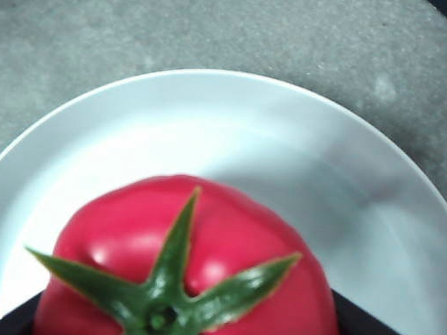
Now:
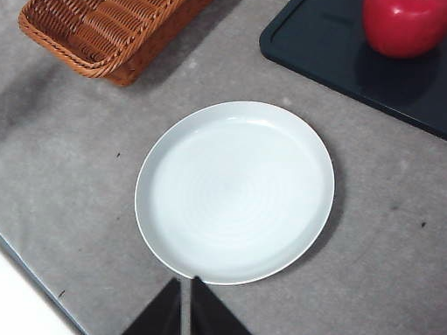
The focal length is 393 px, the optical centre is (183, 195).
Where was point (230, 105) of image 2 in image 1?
[229, 78]
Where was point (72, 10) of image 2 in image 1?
out of view
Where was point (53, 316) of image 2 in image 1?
out of view
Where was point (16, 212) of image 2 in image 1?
out of view
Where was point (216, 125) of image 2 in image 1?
[180, 123]
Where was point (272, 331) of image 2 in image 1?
out of view
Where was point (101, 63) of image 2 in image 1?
out of view
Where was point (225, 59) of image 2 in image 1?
out of view
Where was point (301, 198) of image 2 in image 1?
out of view
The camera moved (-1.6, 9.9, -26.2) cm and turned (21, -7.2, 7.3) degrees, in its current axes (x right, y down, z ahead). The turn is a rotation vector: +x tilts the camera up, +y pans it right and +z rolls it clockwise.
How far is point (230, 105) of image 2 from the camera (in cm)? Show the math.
Same point in image 1: (229, 78)
Lens distortion: small
With the camera's turn undone = (229, 78) rotated by (-21, 7.2, -7.3) degrees = (271, 216)
Parallax in y = 216 - 105 = 111 px
Pixels from centre = 216 - 195 = 21 px
Depth = (focal length * move down - pixels from centre * move ahead) / parallax = (393 * 9.9 - 21 * (-26.2)) / 111 = (3890.7 - (-550.2)) / 111 = 4440.9 / 111 = 40.0 cm
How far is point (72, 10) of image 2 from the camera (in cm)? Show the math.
Same point in image 1: out of view, so can't triangulate
Depth ~ 52.7 cm
